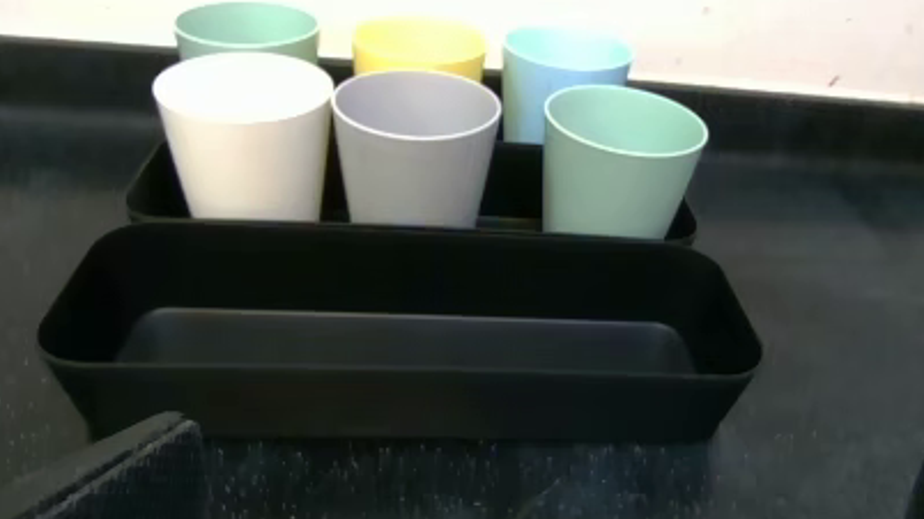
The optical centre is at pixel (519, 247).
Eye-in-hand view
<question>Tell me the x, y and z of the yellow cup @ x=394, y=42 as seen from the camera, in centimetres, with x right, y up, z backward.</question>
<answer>-6.8, 11.2, -40.6</answer>
